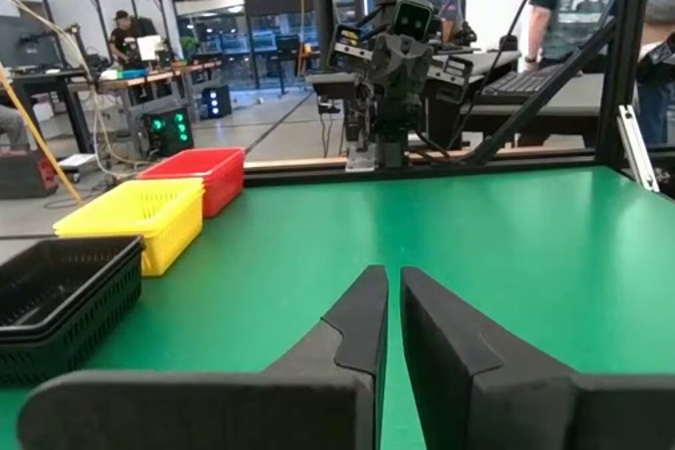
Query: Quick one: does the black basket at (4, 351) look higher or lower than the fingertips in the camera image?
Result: lower
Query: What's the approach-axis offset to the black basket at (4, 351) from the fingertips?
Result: 15.6 centimetres
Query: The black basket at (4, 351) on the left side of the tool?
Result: yes
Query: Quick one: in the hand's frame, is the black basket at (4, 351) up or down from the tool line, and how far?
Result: down by 14.2 centimetres
